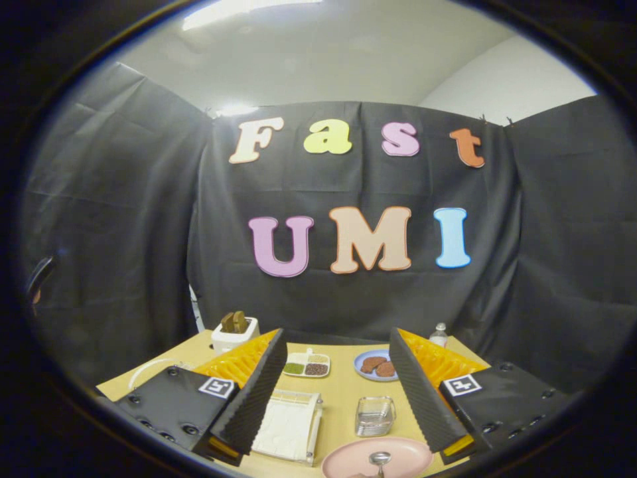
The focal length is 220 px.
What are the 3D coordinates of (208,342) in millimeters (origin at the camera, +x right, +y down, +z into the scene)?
(-501, 507, 766)

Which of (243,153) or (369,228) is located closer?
(369,228)

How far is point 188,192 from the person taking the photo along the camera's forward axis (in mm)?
1045

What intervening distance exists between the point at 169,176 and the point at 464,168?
1.543 m

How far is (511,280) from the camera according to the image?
2.530ft

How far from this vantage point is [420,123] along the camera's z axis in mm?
920

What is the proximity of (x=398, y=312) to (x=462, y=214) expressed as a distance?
61.1 cm

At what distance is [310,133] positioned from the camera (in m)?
0.995

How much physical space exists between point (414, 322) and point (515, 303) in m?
0.596

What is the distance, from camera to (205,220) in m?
1.034

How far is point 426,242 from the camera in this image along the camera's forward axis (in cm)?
87.9

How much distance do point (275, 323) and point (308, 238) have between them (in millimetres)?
491

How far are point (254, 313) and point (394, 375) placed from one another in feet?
2.343

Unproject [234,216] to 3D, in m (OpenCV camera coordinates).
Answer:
(-0.413, -0.127, 1.009)

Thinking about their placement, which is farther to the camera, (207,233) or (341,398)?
(207,233)

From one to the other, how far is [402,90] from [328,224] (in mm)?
2117

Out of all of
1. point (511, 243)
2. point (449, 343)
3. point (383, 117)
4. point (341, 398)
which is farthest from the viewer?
point (383, 117)

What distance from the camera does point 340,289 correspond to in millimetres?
921

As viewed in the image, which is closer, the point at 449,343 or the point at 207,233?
the point at 449,343

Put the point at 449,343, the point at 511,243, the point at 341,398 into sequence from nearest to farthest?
the point at 341,398
the point at 449,343
the point at 511,243

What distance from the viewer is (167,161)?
89.9cm

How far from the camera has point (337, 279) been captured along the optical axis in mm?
926

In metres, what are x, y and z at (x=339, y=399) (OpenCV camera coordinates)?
(0.042, 0.511, 0.441)
